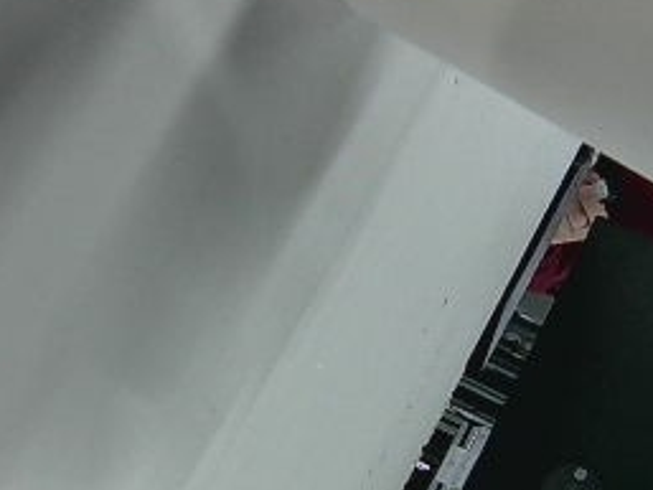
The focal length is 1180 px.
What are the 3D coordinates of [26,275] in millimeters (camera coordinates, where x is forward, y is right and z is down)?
(166, -41, 4)

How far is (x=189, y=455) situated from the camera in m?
0.270

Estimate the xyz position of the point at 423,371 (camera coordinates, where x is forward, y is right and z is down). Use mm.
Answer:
(524, 43, 57)

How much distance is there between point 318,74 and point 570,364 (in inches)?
24.96

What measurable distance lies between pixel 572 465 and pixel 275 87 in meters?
0.650

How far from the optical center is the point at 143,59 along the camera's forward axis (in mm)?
170

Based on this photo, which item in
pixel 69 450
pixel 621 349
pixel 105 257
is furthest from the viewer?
pixel 621 349

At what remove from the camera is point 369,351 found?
0.400 m

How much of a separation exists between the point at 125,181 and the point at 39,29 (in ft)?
0.134

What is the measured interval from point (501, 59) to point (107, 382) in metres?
0.090

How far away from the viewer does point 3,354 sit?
170mm

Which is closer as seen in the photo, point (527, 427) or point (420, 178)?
point (420, 178)

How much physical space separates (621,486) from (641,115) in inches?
25.70

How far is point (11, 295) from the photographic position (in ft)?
0.542

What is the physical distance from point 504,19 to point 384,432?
323mm

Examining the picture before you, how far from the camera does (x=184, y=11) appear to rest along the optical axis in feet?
0.574

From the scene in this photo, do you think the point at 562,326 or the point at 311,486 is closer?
the point at 311,486

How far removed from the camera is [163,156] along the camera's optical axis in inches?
7.45

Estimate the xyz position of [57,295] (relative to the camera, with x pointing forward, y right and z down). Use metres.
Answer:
(0.177, -0.039, 0.008)

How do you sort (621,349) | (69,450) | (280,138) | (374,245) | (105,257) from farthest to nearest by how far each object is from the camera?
1. (621,349)
2. (374,245)
3. (280,138)
4. (69,450)
5. (105,257)

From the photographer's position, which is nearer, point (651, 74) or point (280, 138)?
point (651, 74)

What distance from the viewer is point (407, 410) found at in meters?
0.535

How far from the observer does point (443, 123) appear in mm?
350
